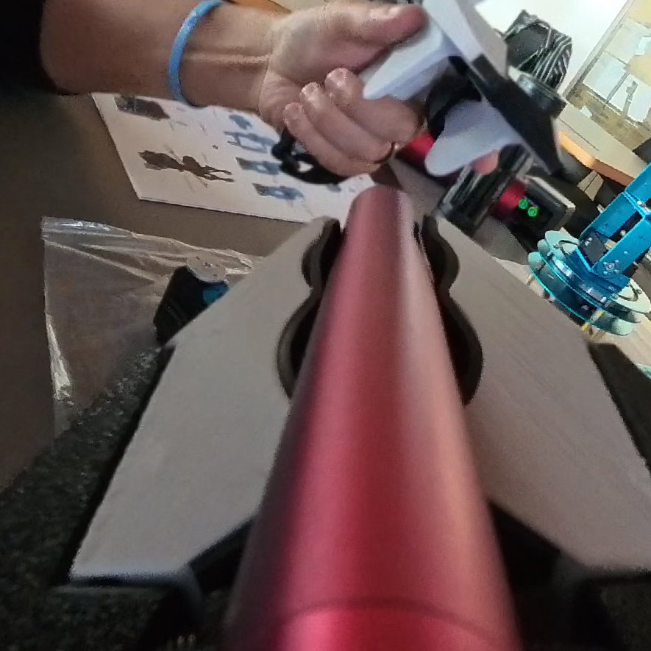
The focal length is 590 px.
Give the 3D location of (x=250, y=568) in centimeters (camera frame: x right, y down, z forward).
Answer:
(-0.6, 2.2, 5.7)

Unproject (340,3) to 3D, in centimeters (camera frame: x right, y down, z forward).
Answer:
(1.1, -17.2, 30.3)

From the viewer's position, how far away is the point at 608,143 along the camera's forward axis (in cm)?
217.1

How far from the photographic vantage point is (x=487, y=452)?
75mm

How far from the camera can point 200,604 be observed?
0.067 meters

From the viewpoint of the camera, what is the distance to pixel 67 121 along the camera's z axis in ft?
1.501

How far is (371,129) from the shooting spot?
30.2 cm

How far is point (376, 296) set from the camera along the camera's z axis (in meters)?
0.092

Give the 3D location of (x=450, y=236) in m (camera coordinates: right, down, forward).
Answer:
(0.027, -0.019, 0.119)

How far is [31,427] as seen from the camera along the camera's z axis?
0.867 ft

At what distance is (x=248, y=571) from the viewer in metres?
0.057

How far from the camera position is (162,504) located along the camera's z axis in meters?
0.074
